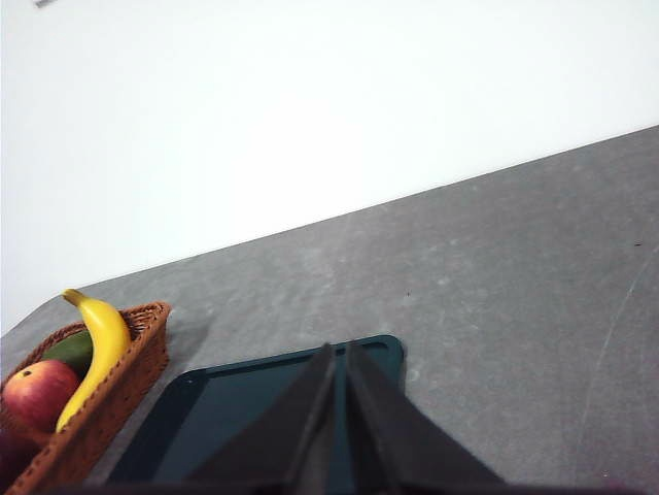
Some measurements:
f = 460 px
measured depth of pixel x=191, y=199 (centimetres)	84.2
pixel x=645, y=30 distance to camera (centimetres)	59.6
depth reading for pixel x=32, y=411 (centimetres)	48.4
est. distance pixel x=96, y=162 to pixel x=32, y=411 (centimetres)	49.9
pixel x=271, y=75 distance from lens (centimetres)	71.6
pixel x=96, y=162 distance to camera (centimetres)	84.5
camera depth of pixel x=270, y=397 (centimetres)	44.2
